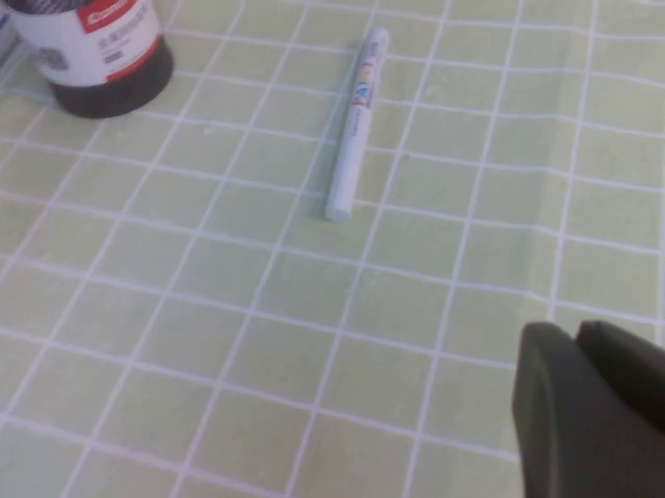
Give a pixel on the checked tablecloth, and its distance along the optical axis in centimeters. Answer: [209, 312], 32 centimeters
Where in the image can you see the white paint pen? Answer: [352, 136]
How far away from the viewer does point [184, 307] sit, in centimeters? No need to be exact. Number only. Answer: 33
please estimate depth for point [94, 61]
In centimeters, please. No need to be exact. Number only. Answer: 38
